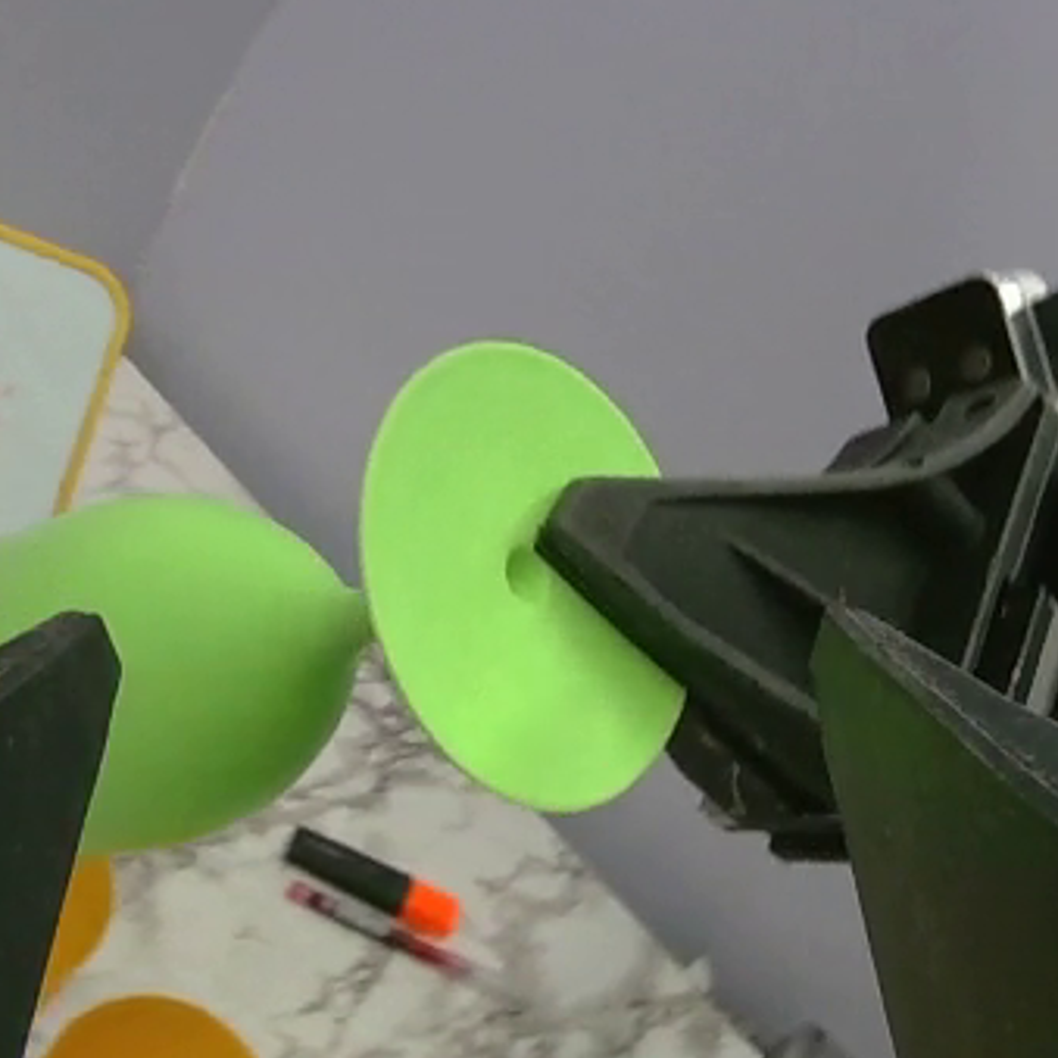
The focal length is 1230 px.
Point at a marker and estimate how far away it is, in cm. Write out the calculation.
Position in the image: (316, 856)
Edge pixels: (292, 843), (454, 924)
Size in pixels = sqrt((454 - 292)^2 + (924 - 843)^2) = 181 px
Actual size ≈ 10.3 cm
Depth = focal length * actual size / size in pixels = 1230 * 10.3 / 181 = 70.0 cm
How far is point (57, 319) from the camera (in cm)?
54.4
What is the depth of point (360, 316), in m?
0.885
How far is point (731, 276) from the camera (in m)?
0.743
